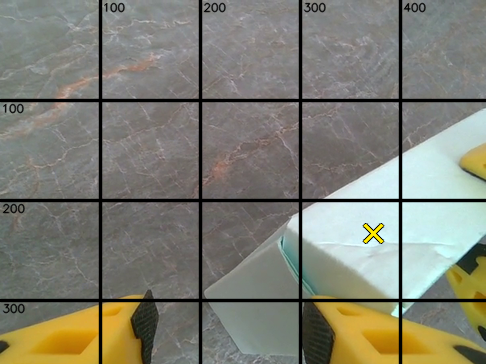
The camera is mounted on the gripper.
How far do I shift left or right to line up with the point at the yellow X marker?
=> 0.043 metres to the right
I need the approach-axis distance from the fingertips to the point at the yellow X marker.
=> 0.012 metres
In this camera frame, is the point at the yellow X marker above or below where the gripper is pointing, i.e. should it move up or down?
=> up
